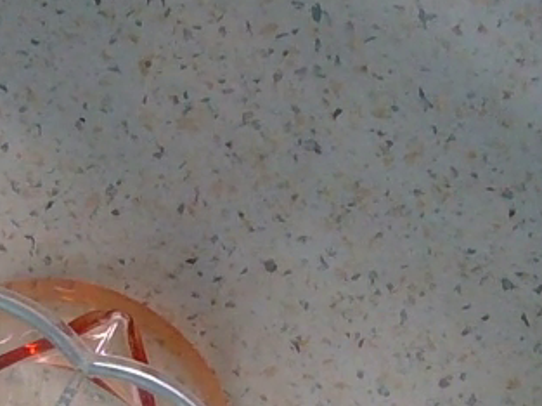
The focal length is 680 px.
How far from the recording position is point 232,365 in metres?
0.196

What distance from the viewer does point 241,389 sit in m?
0.195

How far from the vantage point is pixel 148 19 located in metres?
0.201

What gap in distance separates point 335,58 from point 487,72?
45 mm

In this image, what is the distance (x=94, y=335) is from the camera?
189 mm

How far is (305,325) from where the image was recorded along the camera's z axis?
0.200 meters

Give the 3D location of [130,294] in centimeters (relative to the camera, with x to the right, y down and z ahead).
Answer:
(-4.1, 2.6, 19.3)

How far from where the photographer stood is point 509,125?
0.702 feet

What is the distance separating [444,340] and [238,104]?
9.2 cm

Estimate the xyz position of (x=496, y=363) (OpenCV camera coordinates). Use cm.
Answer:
(6.7, 4.8, 20.7)

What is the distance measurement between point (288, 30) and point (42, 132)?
7.7 cm

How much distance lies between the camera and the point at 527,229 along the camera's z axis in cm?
21.2

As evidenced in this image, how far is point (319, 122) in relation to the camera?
8.09 inches

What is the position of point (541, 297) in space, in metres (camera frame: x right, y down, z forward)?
(0.080, 0.029, 0.211)

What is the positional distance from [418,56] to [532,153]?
0.146 feet

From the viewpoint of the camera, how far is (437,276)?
207mm

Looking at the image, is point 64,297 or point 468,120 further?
point 468,120

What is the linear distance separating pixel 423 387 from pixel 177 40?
4.92 inches

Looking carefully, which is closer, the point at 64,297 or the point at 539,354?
the point at 64,297

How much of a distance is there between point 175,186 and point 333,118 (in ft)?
0.164
